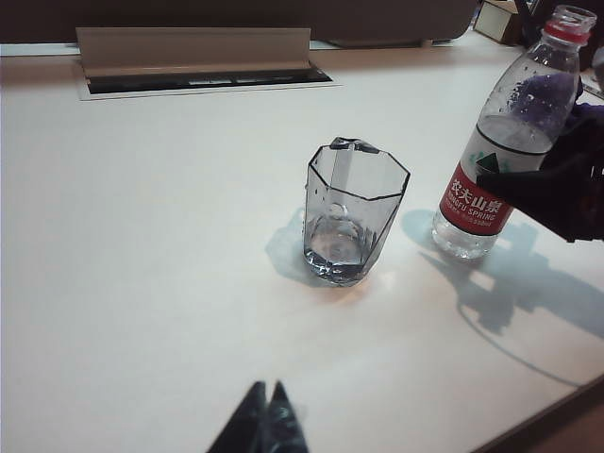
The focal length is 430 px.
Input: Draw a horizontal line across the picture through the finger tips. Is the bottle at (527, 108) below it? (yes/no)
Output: no
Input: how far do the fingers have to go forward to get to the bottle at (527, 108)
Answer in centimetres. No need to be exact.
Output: 27 cm
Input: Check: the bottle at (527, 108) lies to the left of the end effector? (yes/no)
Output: no
